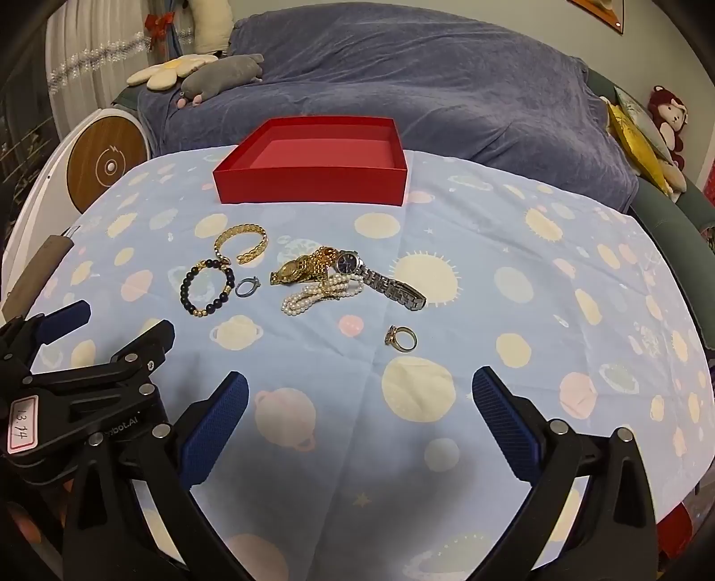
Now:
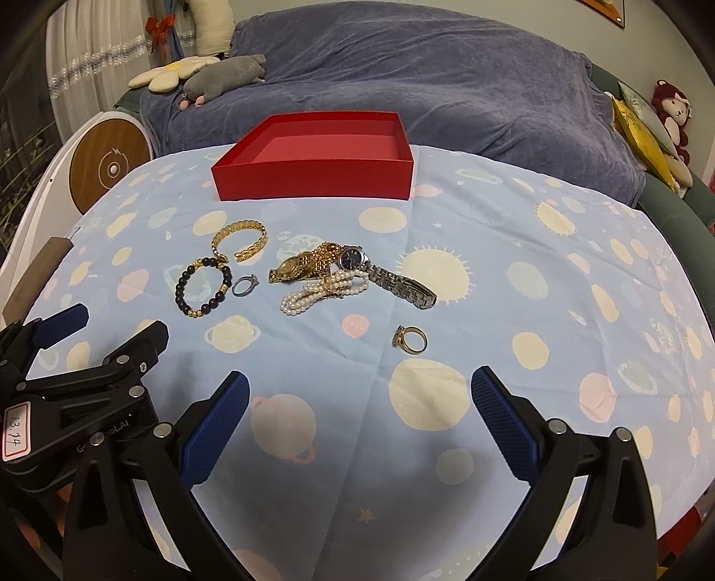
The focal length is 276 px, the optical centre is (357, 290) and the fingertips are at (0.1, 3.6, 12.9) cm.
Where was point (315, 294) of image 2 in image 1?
[313, 295]
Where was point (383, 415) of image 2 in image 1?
[376, 408]
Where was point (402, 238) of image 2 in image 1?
[395, 243]
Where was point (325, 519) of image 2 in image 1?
[324, 505]
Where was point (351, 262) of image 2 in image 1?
[347, 265]
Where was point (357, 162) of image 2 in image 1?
[354, 170]
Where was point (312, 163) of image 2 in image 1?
[311, 170]
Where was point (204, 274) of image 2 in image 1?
[207, 275]
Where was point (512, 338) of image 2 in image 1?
[496, 339]
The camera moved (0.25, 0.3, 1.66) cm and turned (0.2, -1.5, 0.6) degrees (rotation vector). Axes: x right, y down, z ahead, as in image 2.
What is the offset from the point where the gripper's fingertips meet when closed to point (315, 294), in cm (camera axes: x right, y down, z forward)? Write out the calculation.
Same point in image 1: (313, 295)
Lens distortion: small
Corrected for the turn = (313, 295) rotated by (-0.2, 1.5, -0.6) degrees = (320, 296)
Disparity in x = 320 - 315 = 5 px, too small to triangulate
Estimated depth ≈ 20.6 cm
Right of the camera = (x - centre x) * depth / focal length = (315 - 357) * 20.6 / 276 = -3.1 cm
Down from the camera = (y - centre y) * depth / focal length = (294 - 290) * 20.6 / 276 = 0.3 cm
Offset = (right, down, depth) - fingertips = (-3.1, 0.3, 20.6) - (0.1, 3.6, 12.9) = (-3.2, -3.3, 7.7) cm
Would the fingertips close on that exact spot? no
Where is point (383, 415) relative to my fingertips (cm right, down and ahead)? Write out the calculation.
Same point in image 1: (376, 408)
Lens distortion: small
Corrected for the turn = (376, 408) rotated by (-0.2, 1.5, -0.6) degrees = (385, 409)
Disparity in y = 409 - 415 = -6 px, too small to triangulate
Estimated depth ≈ 15.5 cm
Right of the camera ≈ 1.5 cm
Down from the camera ≈ 7.6 cm
Offset = (right, down, depth) - fingertips = (1.5, 7.6, 15.5) - (0.1, 3.6, 12.9) = (1.4, 4.0, 2.6) cm
Would the fingertips close on that exact spot? no
